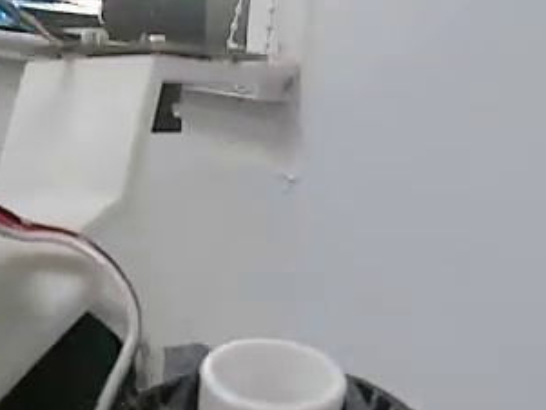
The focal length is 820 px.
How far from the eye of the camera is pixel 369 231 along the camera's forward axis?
61.3 cm

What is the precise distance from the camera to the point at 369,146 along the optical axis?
0.61 m

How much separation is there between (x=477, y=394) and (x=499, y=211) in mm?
127

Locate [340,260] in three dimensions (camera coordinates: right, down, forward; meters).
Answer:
(0.053, 0.043, 0.637)

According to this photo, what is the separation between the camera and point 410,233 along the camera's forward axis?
584 millimetres

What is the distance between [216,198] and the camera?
0.75m

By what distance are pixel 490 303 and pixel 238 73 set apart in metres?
0.28

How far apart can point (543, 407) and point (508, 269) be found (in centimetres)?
9.1

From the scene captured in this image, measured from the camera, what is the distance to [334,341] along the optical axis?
646 mm

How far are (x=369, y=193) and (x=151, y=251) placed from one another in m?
0.30

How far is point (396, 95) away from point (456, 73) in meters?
0.05

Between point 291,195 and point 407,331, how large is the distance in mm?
155

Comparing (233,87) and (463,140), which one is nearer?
(463,140)

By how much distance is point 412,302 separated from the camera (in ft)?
1.92

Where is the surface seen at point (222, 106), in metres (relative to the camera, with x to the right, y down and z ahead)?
(-0.045, -0.088, 0.736)

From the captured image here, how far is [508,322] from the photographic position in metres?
0.53

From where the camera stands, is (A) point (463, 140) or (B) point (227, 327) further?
(B) point (227, 327)

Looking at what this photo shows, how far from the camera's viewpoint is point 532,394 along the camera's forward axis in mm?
519

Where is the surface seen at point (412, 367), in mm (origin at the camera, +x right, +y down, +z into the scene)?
(102, 119, 590)

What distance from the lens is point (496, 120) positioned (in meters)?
0.53
